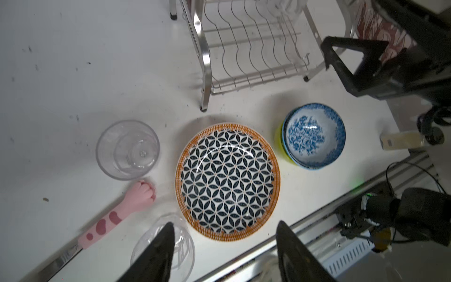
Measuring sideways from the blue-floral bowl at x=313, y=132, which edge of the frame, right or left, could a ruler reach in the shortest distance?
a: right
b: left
a
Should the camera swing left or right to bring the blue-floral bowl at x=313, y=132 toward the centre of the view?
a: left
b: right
b
